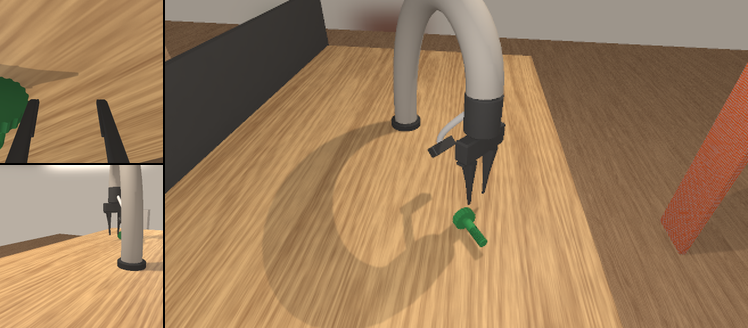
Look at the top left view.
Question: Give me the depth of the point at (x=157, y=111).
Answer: Maybe 19.4 cm.

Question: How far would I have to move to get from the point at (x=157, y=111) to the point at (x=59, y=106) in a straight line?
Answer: Roughly 11.2 cm in a straight line.

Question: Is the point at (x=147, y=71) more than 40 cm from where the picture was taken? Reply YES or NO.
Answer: NO

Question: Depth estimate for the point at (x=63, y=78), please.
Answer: Approximately 15.1 cm.

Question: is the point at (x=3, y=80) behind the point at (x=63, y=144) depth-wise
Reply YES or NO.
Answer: NO

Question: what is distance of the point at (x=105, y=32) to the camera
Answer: Approximately 12.2 cm.

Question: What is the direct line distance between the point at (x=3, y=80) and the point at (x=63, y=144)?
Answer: Around 14.5 cm, point to point.

